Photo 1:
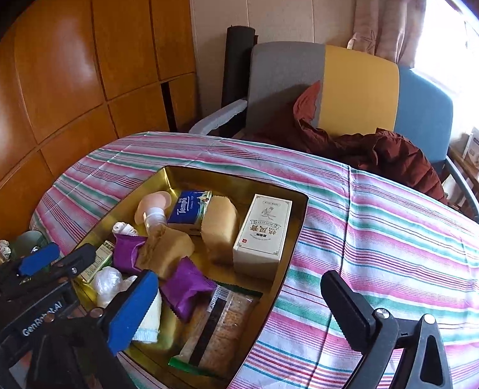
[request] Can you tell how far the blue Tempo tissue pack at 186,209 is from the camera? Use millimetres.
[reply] Roughly 277 millimeters
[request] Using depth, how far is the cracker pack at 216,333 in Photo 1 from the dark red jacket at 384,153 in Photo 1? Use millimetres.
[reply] Roughly 647 millimeters
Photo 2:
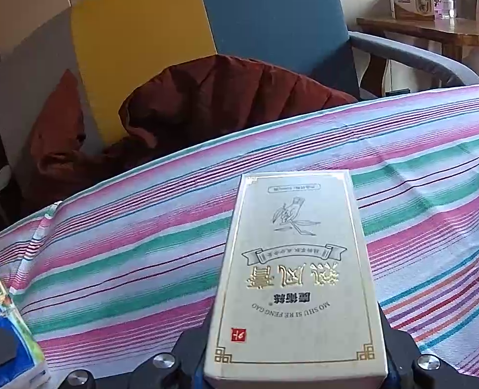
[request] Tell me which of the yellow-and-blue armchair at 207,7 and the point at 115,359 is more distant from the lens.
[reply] The yellow-and-blue armchair at 207,7
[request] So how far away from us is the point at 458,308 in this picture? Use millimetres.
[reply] Roughly 110 millimeters
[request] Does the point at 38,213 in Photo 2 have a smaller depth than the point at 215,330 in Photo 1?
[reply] No
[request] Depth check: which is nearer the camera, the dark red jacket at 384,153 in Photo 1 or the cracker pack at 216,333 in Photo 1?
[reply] The cracker pack
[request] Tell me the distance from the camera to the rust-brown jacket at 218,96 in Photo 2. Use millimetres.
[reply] Roughly 444 millimeters
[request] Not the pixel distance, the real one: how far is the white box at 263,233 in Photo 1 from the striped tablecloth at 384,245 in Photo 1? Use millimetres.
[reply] Roughly 210 millimeters
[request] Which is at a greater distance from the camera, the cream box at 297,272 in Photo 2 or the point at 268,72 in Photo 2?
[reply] The point at 268,72 in Photo 2
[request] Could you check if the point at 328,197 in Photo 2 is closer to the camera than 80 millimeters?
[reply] No
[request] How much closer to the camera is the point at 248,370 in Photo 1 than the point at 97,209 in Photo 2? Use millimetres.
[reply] 141 millimeters
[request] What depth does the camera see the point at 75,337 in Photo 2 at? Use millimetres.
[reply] Roughly 157 millimeters
